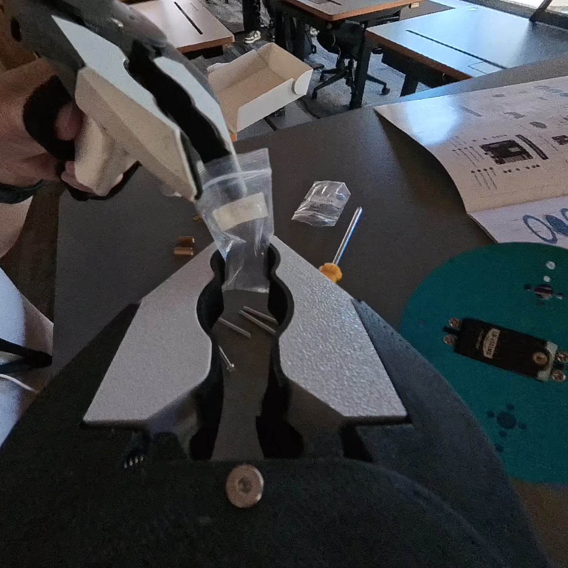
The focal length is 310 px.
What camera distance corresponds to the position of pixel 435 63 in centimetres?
148.8

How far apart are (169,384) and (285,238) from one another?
212mm

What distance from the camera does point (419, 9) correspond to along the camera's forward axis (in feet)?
8.220

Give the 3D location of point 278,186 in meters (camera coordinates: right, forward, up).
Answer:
(-0.008, 0.311, 0.099)

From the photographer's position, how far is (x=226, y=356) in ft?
0.682

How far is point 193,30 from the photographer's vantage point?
1866mm

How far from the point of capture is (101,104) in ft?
0.358

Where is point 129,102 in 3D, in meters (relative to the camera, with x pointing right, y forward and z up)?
(-0.059, 0.110, 0.069)

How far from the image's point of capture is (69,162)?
159 millimetres

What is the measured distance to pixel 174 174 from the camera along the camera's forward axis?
0.368 ft

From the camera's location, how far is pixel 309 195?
30.0cm

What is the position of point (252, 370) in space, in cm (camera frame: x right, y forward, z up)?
(-2.2, 20.4, -5.5)

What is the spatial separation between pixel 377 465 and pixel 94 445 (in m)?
0.053

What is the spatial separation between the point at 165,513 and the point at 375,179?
0.321 metres

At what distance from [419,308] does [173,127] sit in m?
0.160

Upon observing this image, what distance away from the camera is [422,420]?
6.9cm

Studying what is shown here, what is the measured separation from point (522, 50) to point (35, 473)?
7.131ft

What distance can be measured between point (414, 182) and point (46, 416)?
0.332 metres
